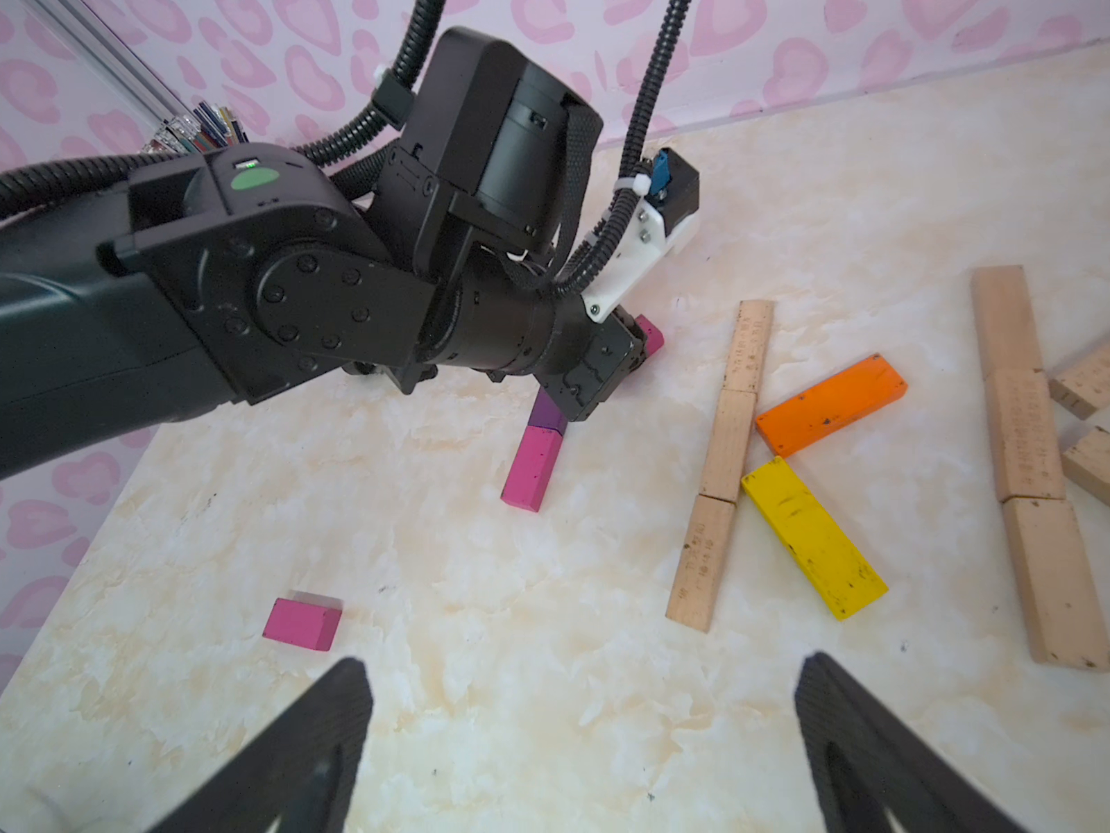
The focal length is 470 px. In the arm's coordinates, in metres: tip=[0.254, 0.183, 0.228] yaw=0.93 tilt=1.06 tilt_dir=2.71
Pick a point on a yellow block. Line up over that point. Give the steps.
Yellow block: pixel (831, 562)
Where the gripper would land: (706, 717)
Error right in the image ≈ 0.082 m
Error up in the image ≈ 0.071 m
Image right, in the arm's axes = (cos(yaw), sin(yaw)) = (cos(0.93), sin(0.93)) = (0.598, 0.802)
Image up, in the arm's axes = (-sin(yaw), cos(yaw)) = (-0.802, 0.598)
Move = error right · image right + error up · image up = 0.082 · (0.598, 0.802) + 0.071 · (-0.802, 0.598) = (-0.008, 0.108) m
Target = tip + move = (0.254, 0.183) + (-0.008, 0.108) = (0.246, 0.291) m
Length of the move = √((-0.008)² + 0.108²) = 0.108 m
Already lined up (within 0.02 m)? 0.108 ≥ 0.02, so no
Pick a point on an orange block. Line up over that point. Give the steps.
Orange block: pixel (868, 386)
Where the gripper would land: (706, 717)
Error right in the image ≈ 0.129 m
Error up in the image ≈ 0.171 m
Image right, in the arm's axes = (cos(yaw), sin(yaw)) = (cos(0.93), sin(0.93)) = (0.598, 0.802)
Image up, in the arm's axes = (-sin(yaw), cos(yaw)) = (-0.802, 0.598)
Move = error right · image right + error up · image up = 0.129 · (0.598, 0.802) + 0.171 · (-0.802, 0.598) = (-0.060, 0.206) m
Target = tip + move = (0.254, 0.183) + (-0.060, 0.206) = (0.194, 0.389) m
Length of the move = √((-0.060)² + 0.206²) = 0.215 m
Already lined up (within 0.02 m)? 0.215 ≥ 0.02, so no
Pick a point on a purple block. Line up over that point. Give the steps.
Purple block: pixel (544, 418)
Where the gripper would land: (706, 717)
Error right in the image ≈ -0.097 m
Error up in the image ≈ 0.194 m
Image right, in the arm's axes = (cos(yaw), sin(yaw)) = (cos(0.93), sin(0.93)) = (0.598, 0.802)
Image up, in the arm's axes = (-sin(yaw), cos(yaw)) = (-0.802, 0.598)
Move = error right · image right + error up · image up = -0.097 · (0.598, 0.802) + 0.194 · (-0.802, 0.598) = (-0.214, 0.038) m
Target = tip + move = (0.254, 0.183) + (-0.214, 0.038) = (0.040, 0.221) m
Length of the move = √((-0.214)² + 0.038²) = 0.217 m
Already lined up (within 0.02 m)? 0.217 ≥ 0.02, so no
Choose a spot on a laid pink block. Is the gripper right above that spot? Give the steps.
Laid pink block: pixel (304, 626)
Where the gripper would land: (706, 717)
Error right in the image ≈ -0.300 m
Error up in the image ≈ 0.057 m
Image right, in the arm's axes = (cos(yaw), sin(yaw)) = (cos(0.93), sin(0.93)) = (0.598, 0.802)
Image up, in the arm's axes = (-sin(yaw), cos(yaw)) = (-0.802, 0.598)
Move = error right · image right + error up · image up = -0.300 · (0.598, 0.802) + 0.057 · (-0.802, 0.598) = (-0.225, -0.207) m
Target = tip + move = (0.254, 0.183) + (-0.225, -0.207) = (0.029, -0.024) m
Length of the move = √((-0.225)² + (-0.207)²) = 0.306 m
Lined up (within 0.02 m)? 0.306 ≥ 0.02, so no
